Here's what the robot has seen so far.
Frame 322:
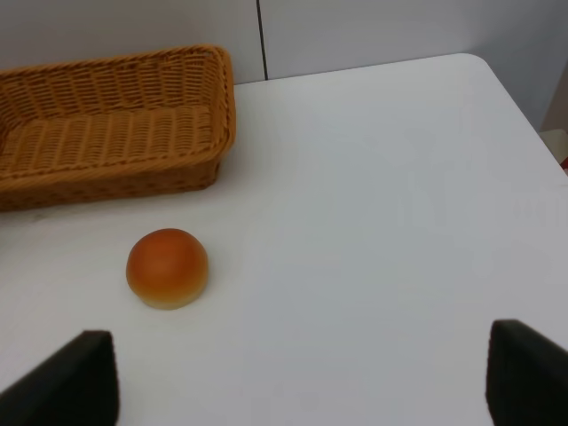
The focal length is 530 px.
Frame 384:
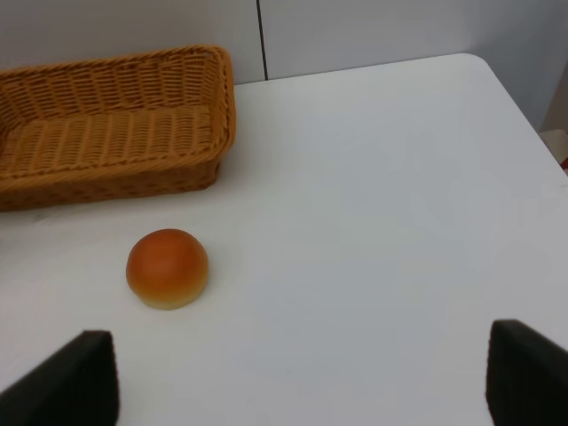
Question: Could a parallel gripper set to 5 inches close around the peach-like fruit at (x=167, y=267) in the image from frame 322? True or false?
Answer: True.

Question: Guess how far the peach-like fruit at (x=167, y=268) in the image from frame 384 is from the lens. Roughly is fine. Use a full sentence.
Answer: The distance between the lens and the peach-like fruit at (x=167, y=268) in the image from frame 384 is 17 inches.

